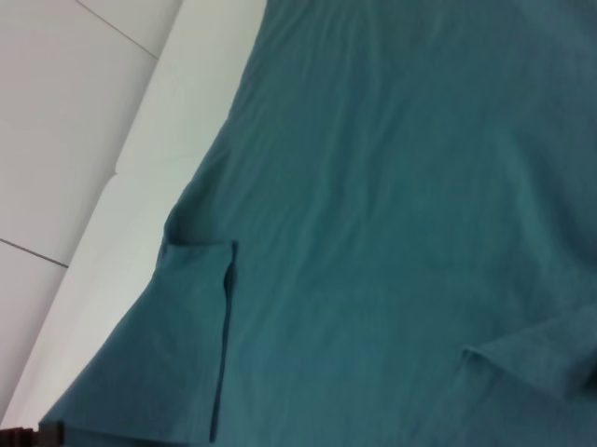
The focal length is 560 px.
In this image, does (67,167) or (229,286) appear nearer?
(229,286)

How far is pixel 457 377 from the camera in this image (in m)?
0.324

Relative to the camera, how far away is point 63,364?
0.714m

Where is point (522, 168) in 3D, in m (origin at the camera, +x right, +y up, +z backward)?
(0.135, 0.036, -0.352)

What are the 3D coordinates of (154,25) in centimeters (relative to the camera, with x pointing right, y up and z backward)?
(-25.3, 33.9, -96.1)

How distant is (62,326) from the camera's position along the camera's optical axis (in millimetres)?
769

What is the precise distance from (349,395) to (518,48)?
0.266 m

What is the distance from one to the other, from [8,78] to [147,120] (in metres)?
0.196

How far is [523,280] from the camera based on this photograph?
0.319 m

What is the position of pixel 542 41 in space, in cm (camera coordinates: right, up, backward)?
(16.1, 12.5, -38.6)

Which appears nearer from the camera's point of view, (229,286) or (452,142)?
(452,142)

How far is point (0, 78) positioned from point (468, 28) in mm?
668

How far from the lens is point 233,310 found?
0.505m

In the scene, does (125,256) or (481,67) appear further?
(125,256)

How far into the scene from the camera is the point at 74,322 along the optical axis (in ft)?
2.444

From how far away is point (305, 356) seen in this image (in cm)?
41.8

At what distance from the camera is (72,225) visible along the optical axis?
86.7cm

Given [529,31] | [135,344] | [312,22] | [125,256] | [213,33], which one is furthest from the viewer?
[213,33]

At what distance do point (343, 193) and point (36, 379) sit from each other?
1.746 ft

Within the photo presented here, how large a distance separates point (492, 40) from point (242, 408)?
1.106 feet

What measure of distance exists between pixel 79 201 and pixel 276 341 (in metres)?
0.551

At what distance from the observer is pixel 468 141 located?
394 mm

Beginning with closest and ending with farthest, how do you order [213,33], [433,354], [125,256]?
[433,354] < [125,256] < [213,33]
